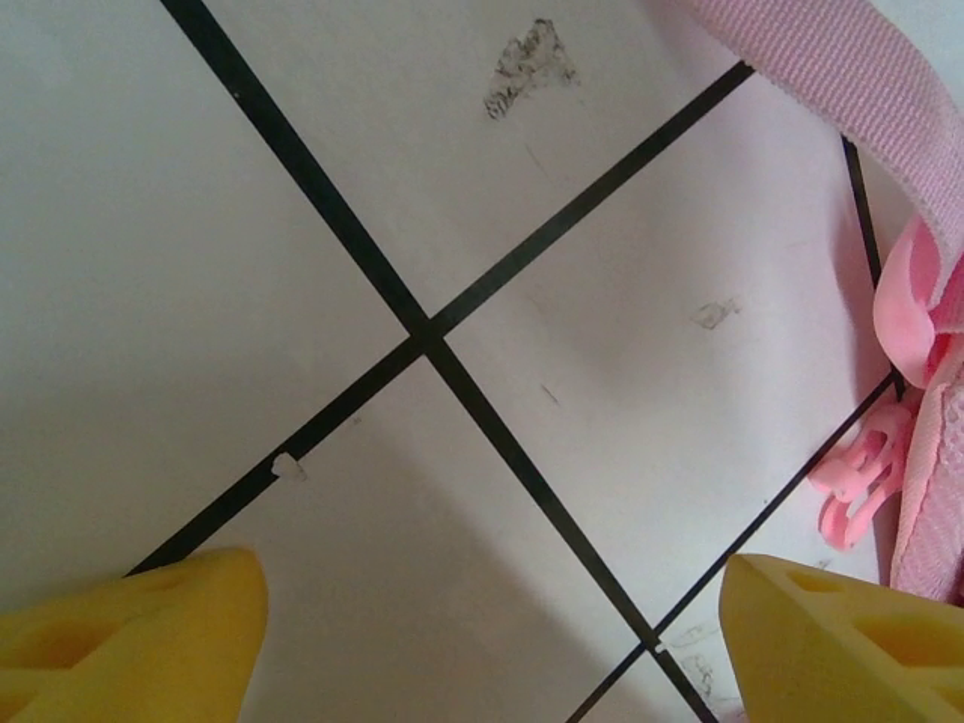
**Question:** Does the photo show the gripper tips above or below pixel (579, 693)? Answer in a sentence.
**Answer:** In the photo, the gripper tips are above pixel (579, 693).

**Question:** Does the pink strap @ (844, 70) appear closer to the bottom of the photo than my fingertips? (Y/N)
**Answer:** N.

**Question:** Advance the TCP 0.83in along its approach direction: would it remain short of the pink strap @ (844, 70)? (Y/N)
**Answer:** Y

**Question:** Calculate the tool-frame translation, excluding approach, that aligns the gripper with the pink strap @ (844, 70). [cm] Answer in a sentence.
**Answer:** The sideways and vertical offset from the gripper's axis to the pink strap @ (844, 70) is 6.0cm to the right and 7.3cm up.

